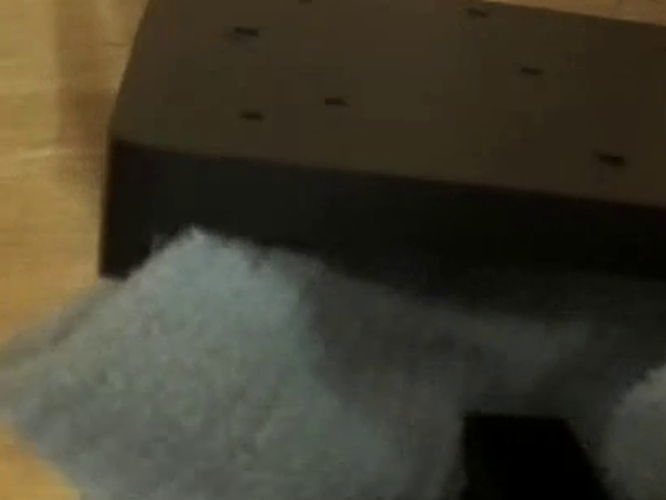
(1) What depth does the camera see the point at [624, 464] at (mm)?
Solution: Around 145 millimeters.
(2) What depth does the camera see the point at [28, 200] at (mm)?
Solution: Around 285 millimeters.
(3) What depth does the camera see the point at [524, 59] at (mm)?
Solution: Around 228 millimeters.
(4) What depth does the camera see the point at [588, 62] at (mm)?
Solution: Around 233 millimeters.
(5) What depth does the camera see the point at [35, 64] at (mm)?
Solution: Around 274 millimeters.
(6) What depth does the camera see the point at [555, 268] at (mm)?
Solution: Around 160 millimeters.
